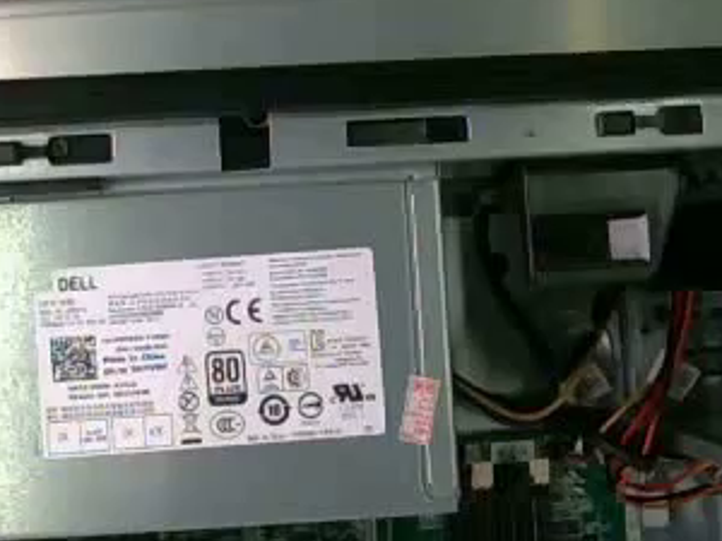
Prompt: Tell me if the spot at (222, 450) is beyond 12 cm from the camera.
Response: Yep.

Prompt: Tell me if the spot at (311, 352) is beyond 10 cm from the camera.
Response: Yep.

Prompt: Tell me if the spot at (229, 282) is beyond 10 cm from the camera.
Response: Yep.

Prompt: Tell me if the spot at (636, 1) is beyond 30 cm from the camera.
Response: Yep.

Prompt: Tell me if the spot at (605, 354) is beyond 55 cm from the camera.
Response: Nope.

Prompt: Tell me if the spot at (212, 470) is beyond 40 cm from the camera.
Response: Nope.

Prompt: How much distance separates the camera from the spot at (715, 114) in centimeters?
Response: 22.1 cm.

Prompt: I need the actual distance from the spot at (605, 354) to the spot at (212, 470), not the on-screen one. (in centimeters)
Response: 20.4 cm.

